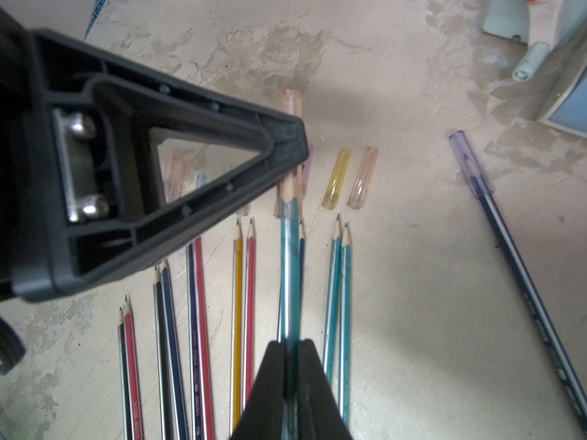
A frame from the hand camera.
Distance of the teal pencil @ (289, 274) from the lens?
10.3 cm.
From where this photo was taken, how far away is the dark blue pencil @ (521, 274)?
15.2 cm.
Point (359, 293) — depth?
18.4 cm.
Out of point (179, 308) and point (475, 346), which is closer in?
Point (475, 346).
Work out how far point (377, 106) is from the camera's viewpoint.
21.3 cm.
Please report the distance between the lens and point (298, 394).
7.4 cm.
What is the distance between the camera and point (57, 248)?
6.8 cm.
What depth would a depth sensor at the camera report for point (265, 156)?
9.7 cm.
